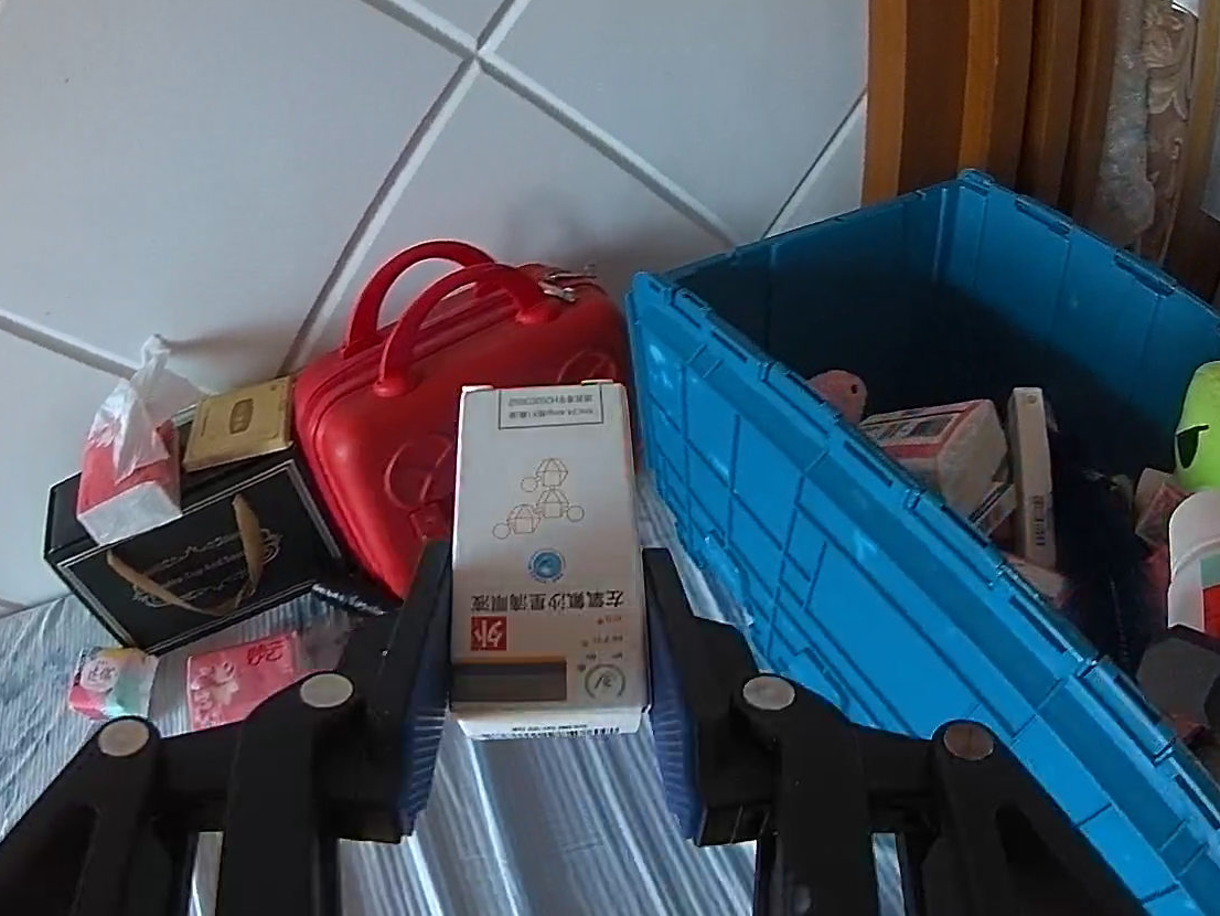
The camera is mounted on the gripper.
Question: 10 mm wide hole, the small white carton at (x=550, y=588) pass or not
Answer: no

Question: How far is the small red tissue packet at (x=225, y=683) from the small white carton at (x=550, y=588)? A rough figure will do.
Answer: roughly 557 mm

